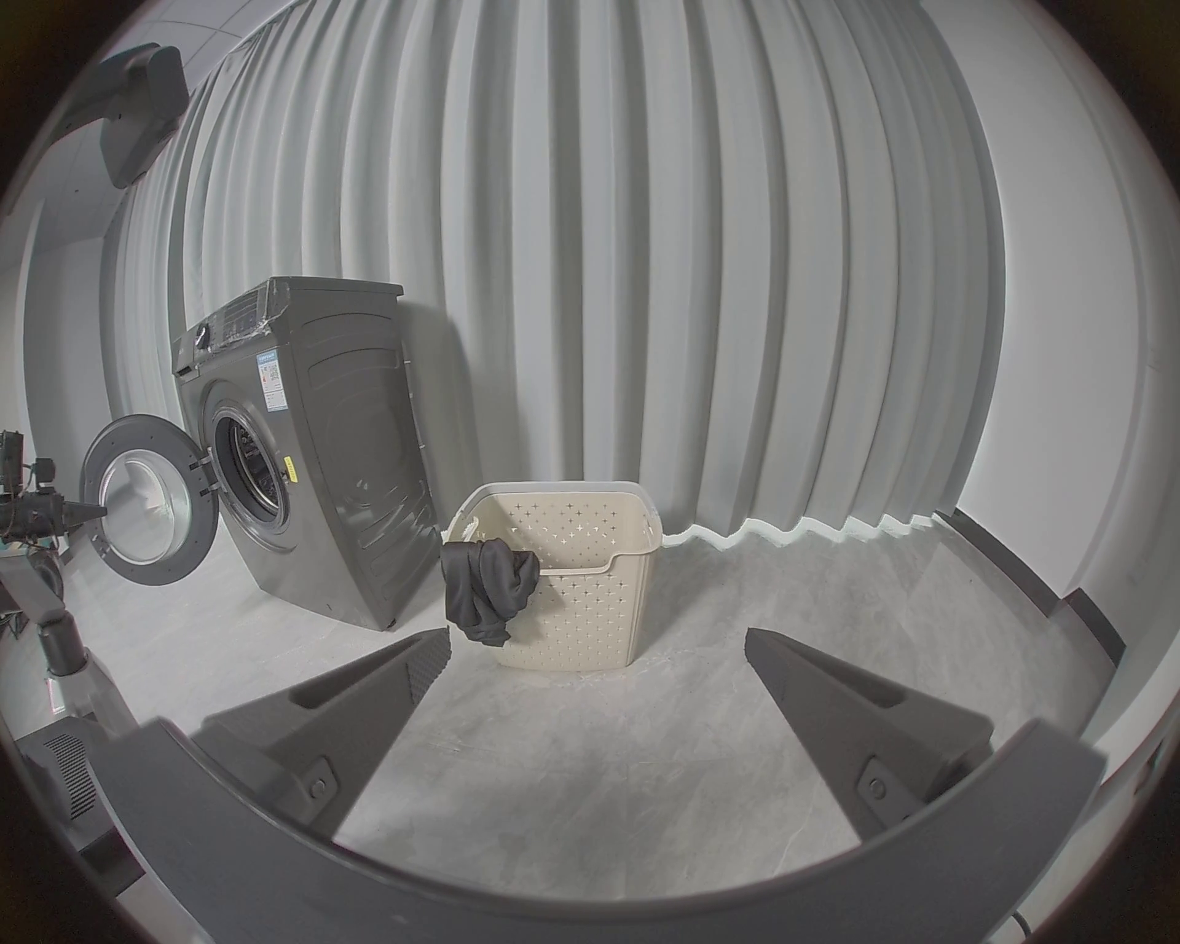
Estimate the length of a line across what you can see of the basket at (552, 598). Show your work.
Real size: about 42.4 cm
Edges: (552, 482), (552, 670)
Apparent size = 670 - 482 = 188 px
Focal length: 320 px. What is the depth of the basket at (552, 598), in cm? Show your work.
Depth = focal length * real size / apparent size = 320 * 42.4 / 188 = 72.2 cm
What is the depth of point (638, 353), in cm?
89.9
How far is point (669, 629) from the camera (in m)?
0.760
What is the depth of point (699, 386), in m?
0.907
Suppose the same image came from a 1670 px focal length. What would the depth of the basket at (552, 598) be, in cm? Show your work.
Depth = focal length * real size / apparent size = 1670 * 42.4 / 188 = 376.6 cm
